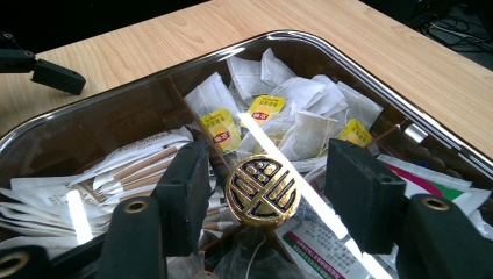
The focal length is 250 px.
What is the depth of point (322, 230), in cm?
14.7
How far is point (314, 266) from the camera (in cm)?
13.5
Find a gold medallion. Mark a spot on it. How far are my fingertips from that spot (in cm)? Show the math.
Where the fingertips would meet: at (266, 154), depth ≈ 11.2 cm
Gold medallion: at (262, 193), depth ≈ 10.7 cm
Ahead = object depth - fingertip depth = 10.7 - 11.2 = -0.5 cm
Right of the fingertips ≈ -0.2 cm
Down from the fingertips ≈ 1.6 cm
Distance = √(ahead² + right² + down²) = √((-0.5)² + (-0.2)² + 1.6²) = 1.7 cm
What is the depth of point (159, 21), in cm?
34.6
